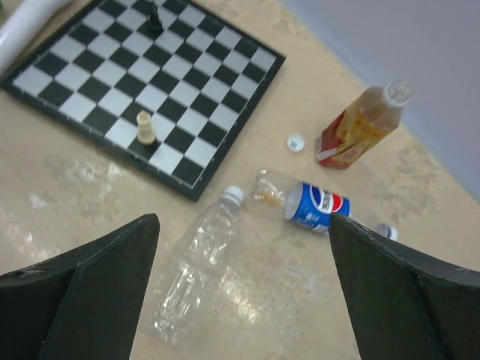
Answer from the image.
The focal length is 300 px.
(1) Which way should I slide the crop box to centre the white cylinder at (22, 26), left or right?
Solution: left
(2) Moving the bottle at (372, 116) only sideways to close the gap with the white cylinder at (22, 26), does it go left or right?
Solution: left
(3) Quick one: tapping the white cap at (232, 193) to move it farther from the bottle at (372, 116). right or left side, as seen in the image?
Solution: right
